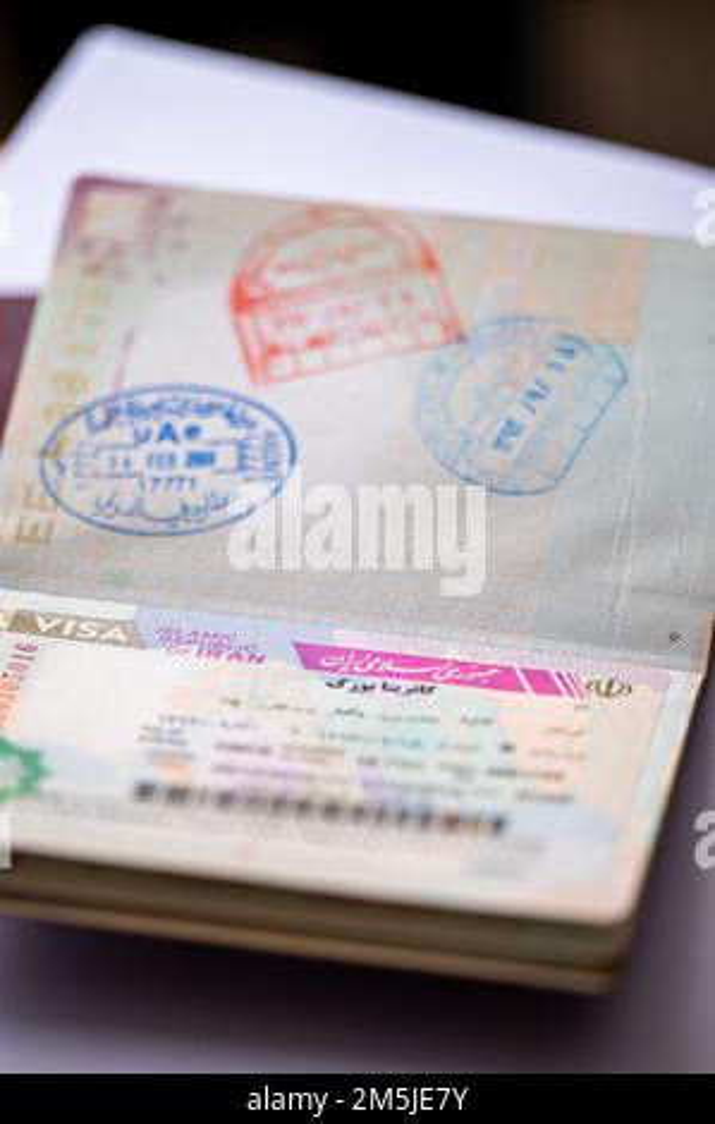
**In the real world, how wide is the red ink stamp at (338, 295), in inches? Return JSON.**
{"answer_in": 1.6}

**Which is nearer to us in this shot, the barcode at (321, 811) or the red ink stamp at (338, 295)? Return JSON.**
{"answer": "barcode"}

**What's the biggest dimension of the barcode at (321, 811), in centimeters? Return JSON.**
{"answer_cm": 5.6}

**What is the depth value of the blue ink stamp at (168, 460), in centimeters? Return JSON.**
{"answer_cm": 42.5}

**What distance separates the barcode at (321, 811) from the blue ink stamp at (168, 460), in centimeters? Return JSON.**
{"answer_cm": 8.7}

